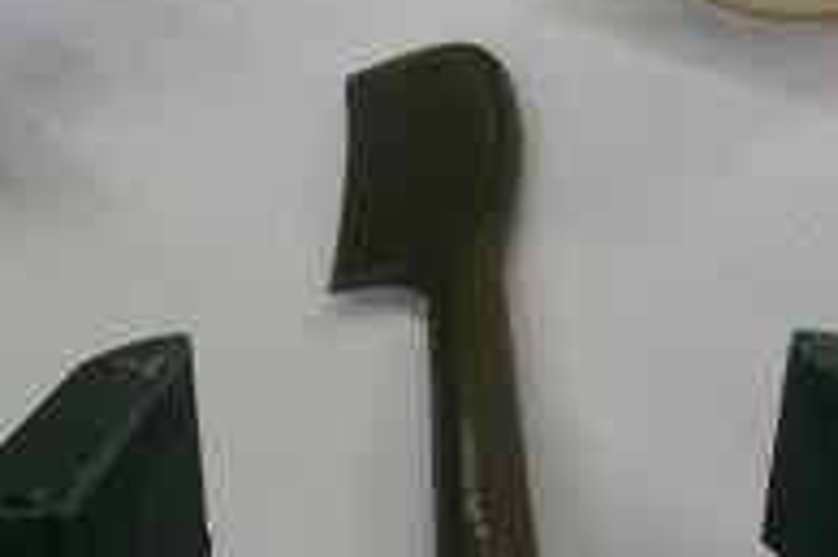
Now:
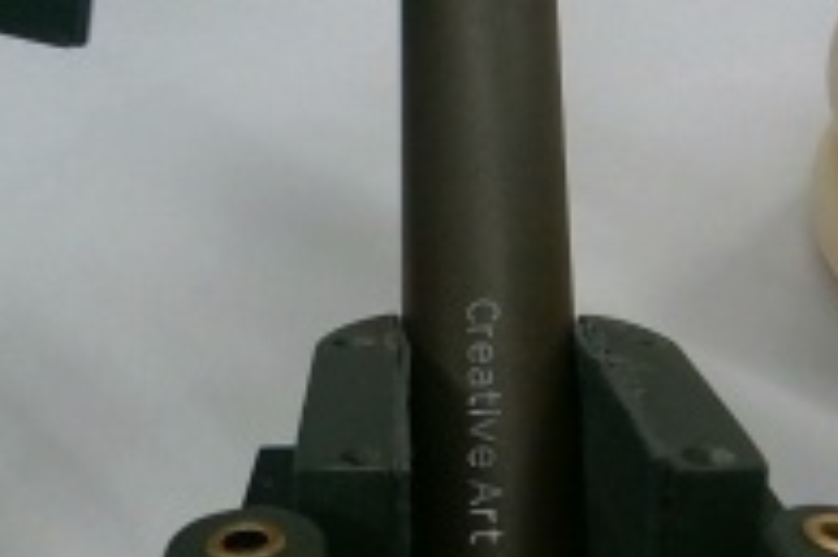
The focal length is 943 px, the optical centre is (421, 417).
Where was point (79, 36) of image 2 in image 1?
moved
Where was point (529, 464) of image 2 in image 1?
moved
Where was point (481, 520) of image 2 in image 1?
moved
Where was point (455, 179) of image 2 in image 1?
moved
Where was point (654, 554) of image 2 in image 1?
on the gripper
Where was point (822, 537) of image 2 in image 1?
on the gripper
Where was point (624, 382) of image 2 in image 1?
on the gripper
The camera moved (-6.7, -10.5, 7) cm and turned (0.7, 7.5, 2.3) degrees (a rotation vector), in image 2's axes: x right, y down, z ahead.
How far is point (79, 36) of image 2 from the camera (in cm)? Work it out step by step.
Match in image 1: it moved, so can't triangulate
Depth by eye ≈ 16.3 cm
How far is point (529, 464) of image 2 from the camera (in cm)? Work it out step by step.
Match in image 1: it moved, so can't triangulate
Depth by eye ≈ 8.2 cm
